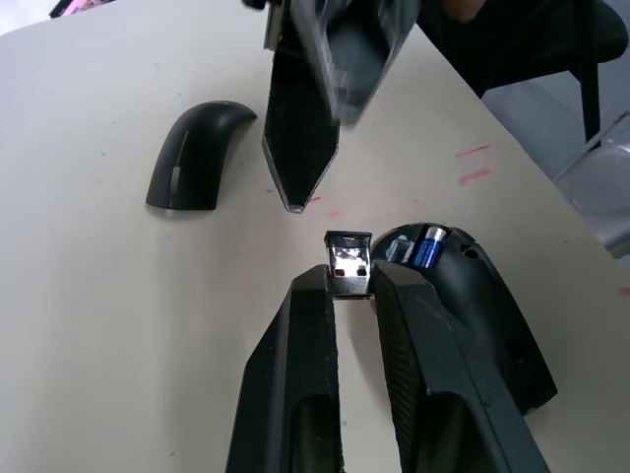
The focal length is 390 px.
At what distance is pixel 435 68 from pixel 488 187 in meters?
0.125

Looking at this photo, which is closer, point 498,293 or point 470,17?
point 498,293

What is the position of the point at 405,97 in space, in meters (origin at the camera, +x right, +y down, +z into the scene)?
(0.065, -0.105, 0.286)

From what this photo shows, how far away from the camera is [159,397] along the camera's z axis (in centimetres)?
19.7

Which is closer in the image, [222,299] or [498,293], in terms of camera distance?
[498,293]

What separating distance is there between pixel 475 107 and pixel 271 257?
0.173m

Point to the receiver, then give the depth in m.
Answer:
(348, 265), 0.106 m

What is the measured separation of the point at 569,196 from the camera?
393 millimetres

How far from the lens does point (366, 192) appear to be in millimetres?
244

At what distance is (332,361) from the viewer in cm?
6.5

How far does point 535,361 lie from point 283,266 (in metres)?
0.133

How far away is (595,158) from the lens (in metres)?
0.369

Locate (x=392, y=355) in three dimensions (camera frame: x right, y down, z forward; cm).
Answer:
(1.5, 2.3, 7.7)

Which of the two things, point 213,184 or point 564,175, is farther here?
point 564,175

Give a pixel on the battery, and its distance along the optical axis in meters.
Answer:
[426,245], 0.188 meters

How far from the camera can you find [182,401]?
193 mm

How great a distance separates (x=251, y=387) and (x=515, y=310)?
13.5 cm

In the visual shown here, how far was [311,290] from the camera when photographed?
0.266 ft

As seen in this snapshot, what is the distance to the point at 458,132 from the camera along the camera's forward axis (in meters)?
0.254
